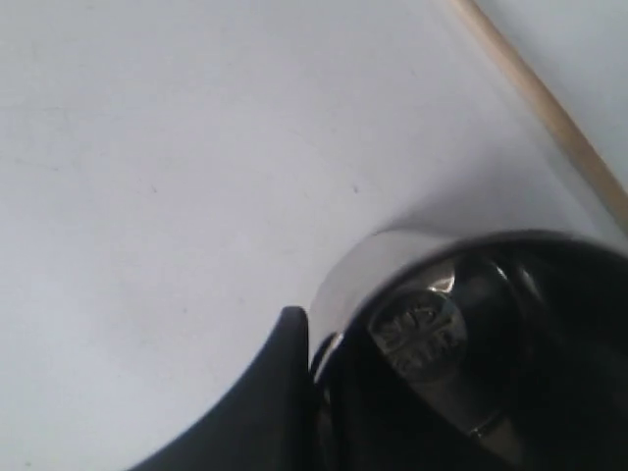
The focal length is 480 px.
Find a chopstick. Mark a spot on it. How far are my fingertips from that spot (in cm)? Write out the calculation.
Where the fingertips would meet: pixel (319, 342), depth ≈ 12.0 cm
Chopstick: pixel (549, 118), depth ≈ 18.0 cm
Forward = object depth - fingertip depth = 18.0 - 12.0 = 6.0 cm
Right of the fingertips ≈ 8.6 cm
Down from the fingertips ≈ -6.7 cm
Straight-line distance = √(forward² + right² + down²) = √(6.0² + 8.6² + (-6.7)²) = 12.4 cm
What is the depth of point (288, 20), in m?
0.17
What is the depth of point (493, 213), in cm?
17.5
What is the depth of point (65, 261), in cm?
15.2
